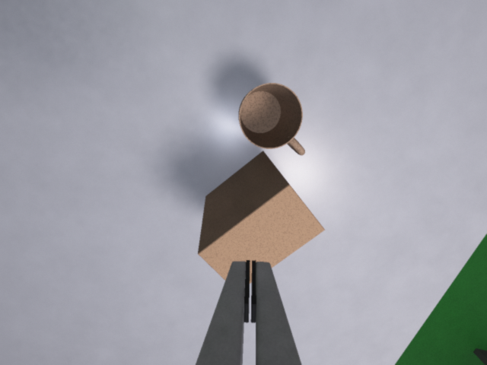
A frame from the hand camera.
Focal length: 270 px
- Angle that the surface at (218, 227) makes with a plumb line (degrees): 0 degrees
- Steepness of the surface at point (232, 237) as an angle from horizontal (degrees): 0 degrees
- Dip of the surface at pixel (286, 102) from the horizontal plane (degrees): 85 degrees
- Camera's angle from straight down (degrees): 19 degrees
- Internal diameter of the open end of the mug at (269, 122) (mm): 75 mm
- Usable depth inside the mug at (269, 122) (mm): 86 mm
